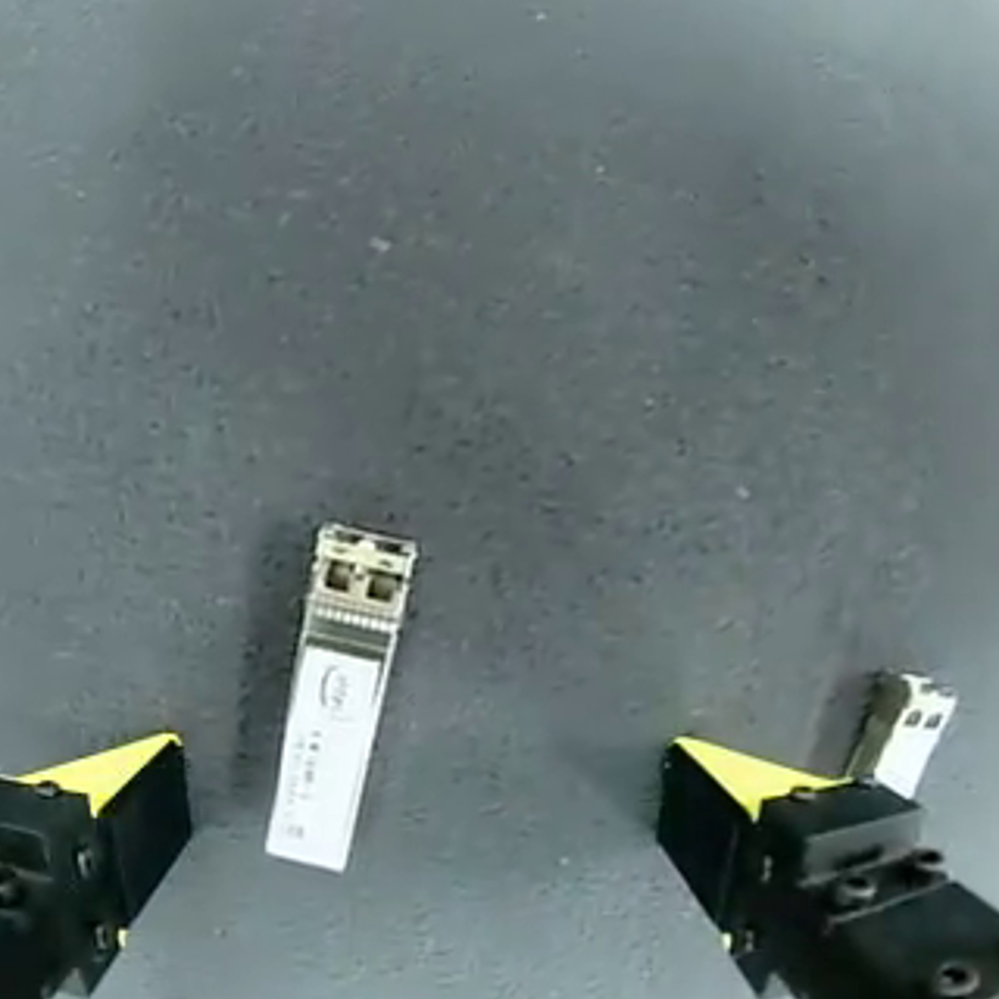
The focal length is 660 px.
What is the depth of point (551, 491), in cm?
10.0
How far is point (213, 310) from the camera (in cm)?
10.0
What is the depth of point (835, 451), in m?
0.098
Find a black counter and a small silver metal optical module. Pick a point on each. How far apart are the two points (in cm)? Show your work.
Black counter: at (391, 216), depth ≈ 9.9 cm
Small silver metal optical module: at (338, 738), depth ≈ 9.2 cm
Difference in the image plane ≈ 8.1 cm
Depth difference = 9.9 - 9.2 = 0.7 cm
Distance = √(difference in the image plane² + depth difference²) = √(8.1² + 0.7²) = 8.1 cm
